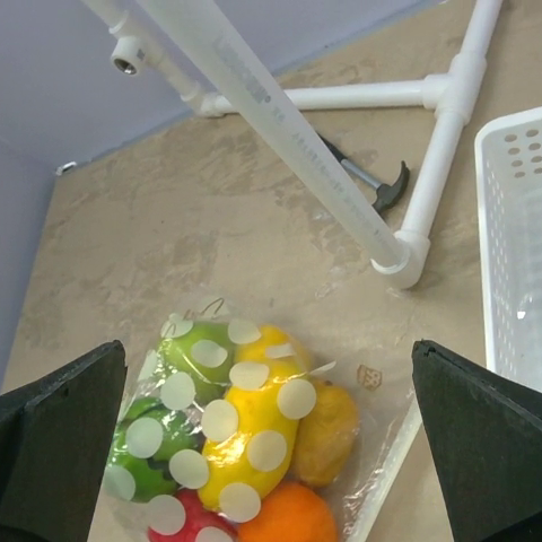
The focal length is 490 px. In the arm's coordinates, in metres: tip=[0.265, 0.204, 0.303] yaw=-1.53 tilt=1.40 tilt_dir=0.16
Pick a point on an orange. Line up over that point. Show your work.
Orange: at (294, 519)
Going straight down, the gripper lands at: (484, 484)
Offset right in the picture ~ -0.120 m
Offset up in the picture ~ -0.021 m
Picture right, in the arm's axes = (cos(yaw), sin(yaw)) = (cos(-1.53), sin(-1.53)) = (0.041, -0.999)
Picture up, in the arm's axes = (-sin(yaw), cos(yaw)) = (0.999, 0.041)
Move = offset right * picture right + offset up * picture up = -0.120 * (0.041, -0.999) + (-0.021) * (0.999, 0.041) = (-0.026, 0.119) m
New position = tip + move = (0.265, 0.204) + (-0.026, 0.119) = (0.239, 0.323) m
Distance to move = sqrt((-0.026)**2 + 0.119**2) = 0.122 m
Already lined up (within 0.02 m)? 0.122 >= 0.02, so no
